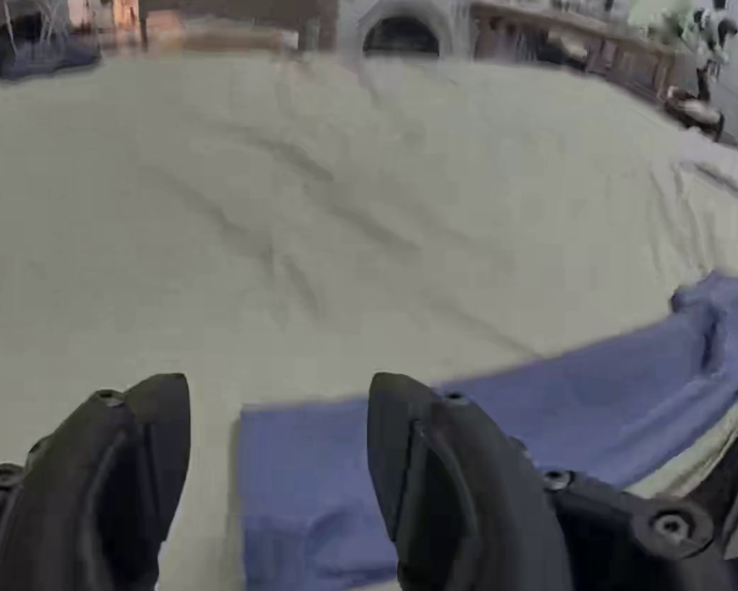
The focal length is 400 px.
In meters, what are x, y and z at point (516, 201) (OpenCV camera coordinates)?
(0.203, -0.117, 0.520)

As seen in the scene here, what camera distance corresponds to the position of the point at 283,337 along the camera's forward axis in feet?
1.040

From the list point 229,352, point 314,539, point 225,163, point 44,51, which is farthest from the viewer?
point 44,51

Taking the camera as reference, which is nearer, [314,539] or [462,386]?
[314,539]

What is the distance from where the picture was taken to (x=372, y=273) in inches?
15.07

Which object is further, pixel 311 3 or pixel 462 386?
pixel 311 3

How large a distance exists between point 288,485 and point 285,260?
206 mm

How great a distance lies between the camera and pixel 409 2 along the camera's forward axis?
4.367 feet

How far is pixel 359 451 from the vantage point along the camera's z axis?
0.270 metres

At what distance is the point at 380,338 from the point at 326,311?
51 mm

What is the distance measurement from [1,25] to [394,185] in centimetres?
568.4

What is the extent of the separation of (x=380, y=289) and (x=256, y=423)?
0.542 feet

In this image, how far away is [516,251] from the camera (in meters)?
0.444

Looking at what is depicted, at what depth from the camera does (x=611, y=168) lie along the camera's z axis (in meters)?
0.649

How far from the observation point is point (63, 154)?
0.422m

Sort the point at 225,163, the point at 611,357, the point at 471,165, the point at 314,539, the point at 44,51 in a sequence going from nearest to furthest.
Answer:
1. the point at 314,539
2. the point at 611,357
3. the point at 225,163
4. the point at 471,165
5. the point at 44,51

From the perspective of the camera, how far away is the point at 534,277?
419mm

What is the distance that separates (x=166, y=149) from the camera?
0.470 meters

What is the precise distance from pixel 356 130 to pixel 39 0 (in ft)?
19.216

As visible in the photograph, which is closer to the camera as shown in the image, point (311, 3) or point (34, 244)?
point (34, 244)

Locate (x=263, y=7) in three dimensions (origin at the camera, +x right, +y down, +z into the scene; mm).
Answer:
(-385, -1167, 1300)

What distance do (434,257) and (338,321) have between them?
13.4cm

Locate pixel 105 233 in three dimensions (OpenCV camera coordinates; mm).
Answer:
(-267, -54, 345)
